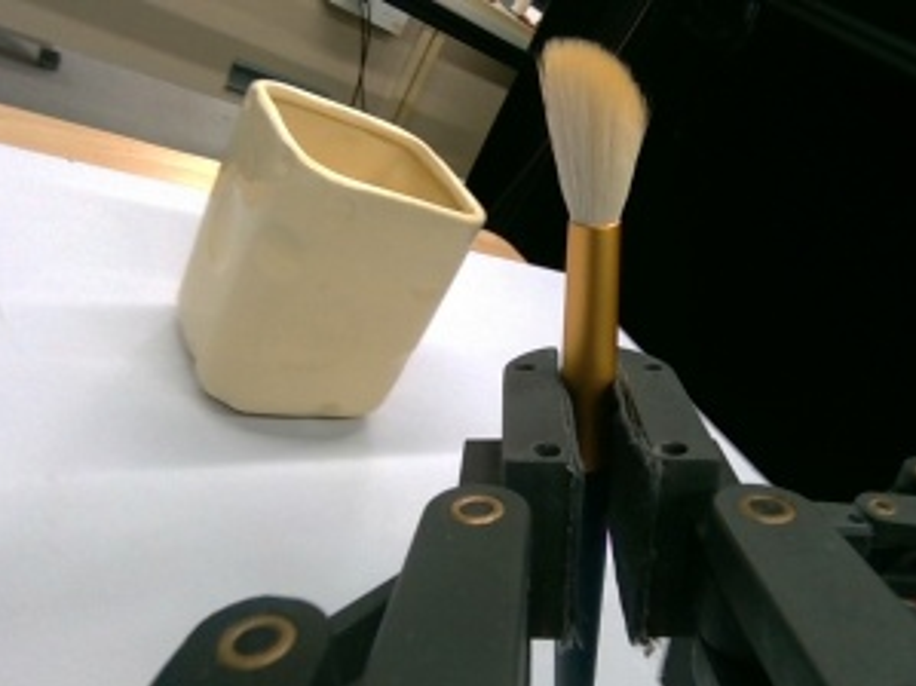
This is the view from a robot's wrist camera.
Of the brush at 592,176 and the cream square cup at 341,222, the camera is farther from the cream square cup.
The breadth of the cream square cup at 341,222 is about 9 cm.
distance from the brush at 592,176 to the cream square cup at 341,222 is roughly 15 cm
